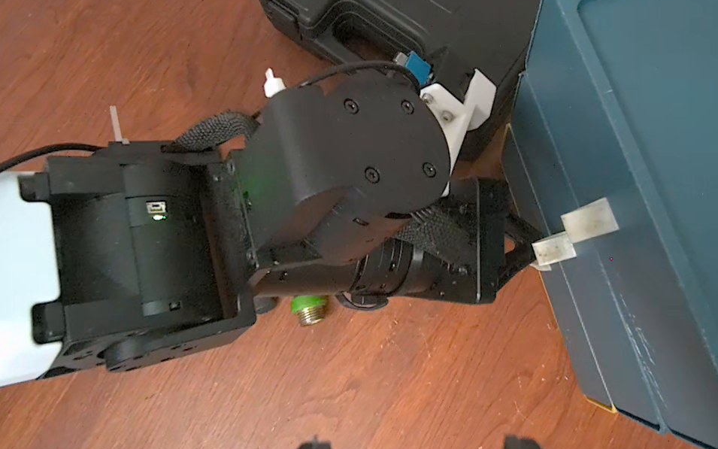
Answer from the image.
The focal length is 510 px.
Which of these is closer to the viewer: the surface at [307, 341] or the surface at [668, 386]?
Options: the surface at [307, 341] | the surface at [668, 386]
the surface at [668, 386]
What's the camera's distance to the surface at [474, 56]?
Options: 49.4in | 26.9in | 14.7in
14.7in
Tell me the distance from the viewpoint to the surface at [206, 41].
Options: 5.0in | 9.9in | 38.7in | 19.6in
19.6in
Which one's further back, the surface at [6, 52] or the surface at [358, 159]?
Options: the surface at [358, 159] | the surface at [6, 52]
the surface at [6, 52]
Less than 6in from the camera: is that where the surface at [274, 280] is?
Options: Yes | No
No
